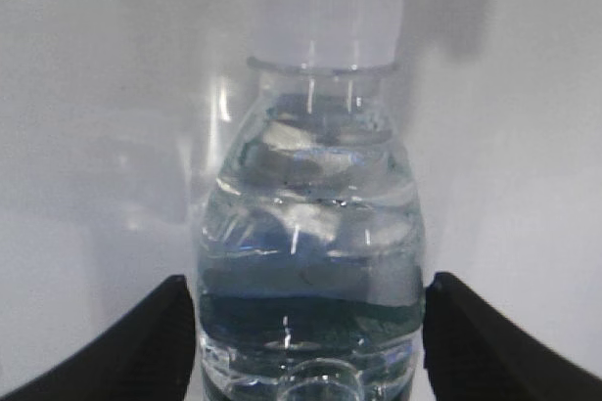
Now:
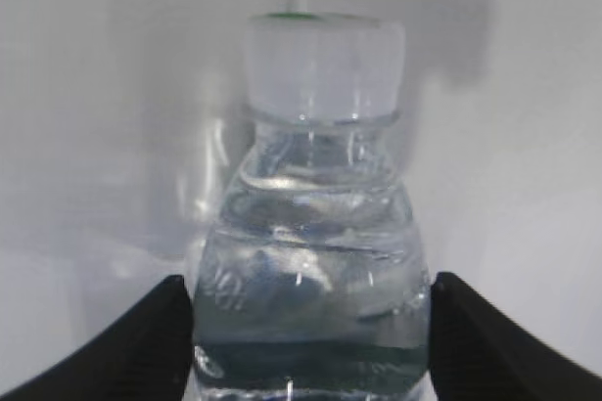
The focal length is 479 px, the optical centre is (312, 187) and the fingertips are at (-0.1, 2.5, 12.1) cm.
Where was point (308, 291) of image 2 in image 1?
[307, 249]
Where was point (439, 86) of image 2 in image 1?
[439, 54]
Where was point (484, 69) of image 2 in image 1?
[483, 39]
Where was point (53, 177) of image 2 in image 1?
[66, 133]
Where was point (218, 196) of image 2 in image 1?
[222, 153]
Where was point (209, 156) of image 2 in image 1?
[215, 115]
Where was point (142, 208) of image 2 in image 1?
[150, 168]
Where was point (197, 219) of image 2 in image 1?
[201, 180]
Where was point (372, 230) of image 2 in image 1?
[371, 186]
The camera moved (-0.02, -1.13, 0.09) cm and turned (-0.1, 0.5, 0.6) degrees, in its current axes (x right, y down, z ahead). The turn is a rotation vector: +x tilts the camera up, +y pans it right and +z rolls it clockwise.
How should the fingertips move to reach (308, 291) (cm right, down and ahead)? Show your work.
Match in image 1: (307, 249)
Lens distortion: small
Without the rotation = (307, 249) rotated by (0.1, -0.5, -0.6) degrees = (303, 248)
Shift in y = 248 − 291 = -43 px
Pixels from centre = 248 − 187 = 61 px
Depth = (focal length × move down − pixels from centre × move ahead) ÷ shift = (479 × (-1.13) − 61 × 0.09) ÷ (-43) = (-541.27 − 5.49) ÷ (-43) = -546.76 ÷ (-43) = 12.7 cm
Right of the camera = (x − centre x) × depth ÷ focal length = (308 − 312) × 12.7 ÷ 479 = -0.1 cm
Down from the camera = (y − centre y) × depth ÷ focal length = (291 − 187) × 12.7 ÷ 479 = 2.8 cm
From the fingertips = (right, down, depth) − fingertips = (-0.1, 2.8, 12.7) − (-0.1, 2.5, 12.1) = (0.0, 0.3, 0.6) cm
Between the fingers? yes
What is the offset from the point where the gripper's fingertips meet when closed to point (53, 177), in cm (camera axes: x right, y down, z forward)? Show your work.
Match in image 1: (66, 133)
Lens distortion: small
Without the rotation = (66, 133) rotated by (0.1, -0.5, -0.6) degrees = (60, 135)
Shift in y = 135 − 177 = -42 px
Pixels from centre = 135 − 187 = -52 px
Depth = (focal length × move down − pixels from centre × move ahead) ÷ shift = (479 × (-1.13) − (-52) × 0.09) ÷ (-42) = (-541.27 − (-4.68)) ÷ (-42) = -536.59 ÷ (-42) = 12.8 cm
Right of the camera = (x − centre x) × depth ÷ focal length = (53 − 312) × 12.8 ÷ 479 = -6.9 cm
Down from the camera = (y − centre y) × depth ÷ focal length = (177 − 187) × 12.8 ÷ 479 = -0.3 cm
From the fingertips = (right, down, depth) − fingertips = (-6.9, -0.3, 12.8) − (-0.1, 2.5, 12.1) = (-6.8, -2.8, 0.7) cm
Between the fingers? no
